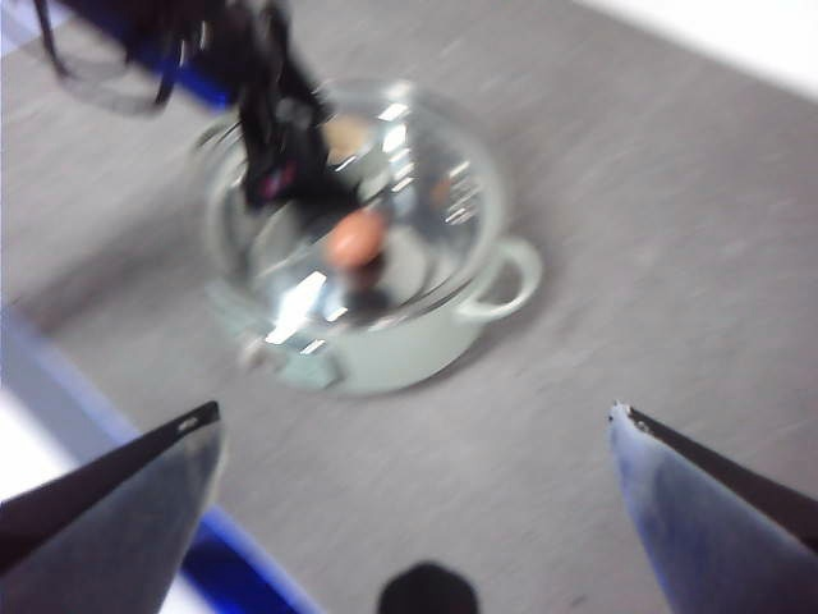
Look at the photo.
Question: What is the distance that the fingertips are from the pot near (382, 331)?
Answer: 25.8 centimetres

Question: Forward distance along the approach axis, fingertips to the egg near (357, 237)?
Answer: 35.4 centimetres

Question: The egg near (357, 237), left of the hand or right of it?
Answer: Left

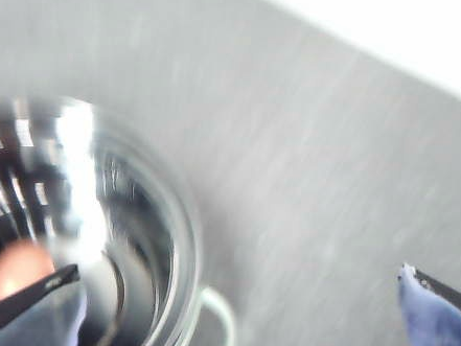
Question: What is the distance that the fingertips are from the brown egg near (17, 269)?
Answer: 27.3 centimetres

